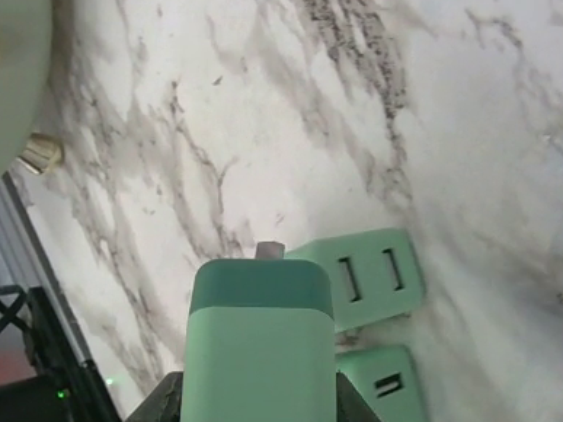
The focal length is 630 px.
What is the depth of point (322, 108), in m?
0.211
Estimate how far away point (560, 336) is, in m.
0.159
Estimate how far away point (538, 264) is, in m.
0.160
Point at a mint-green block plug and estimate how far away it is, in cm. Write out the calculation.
Pixel: (258, 418)
Edges: (181, 406), (335, 406)
Size in the image = 335 - 181 = 154 px
Real size ≈ 2.7 cm
Distance from the camera = focal length * real size / size in the image = 630 * 2.7 / 154 = 11.0 cm
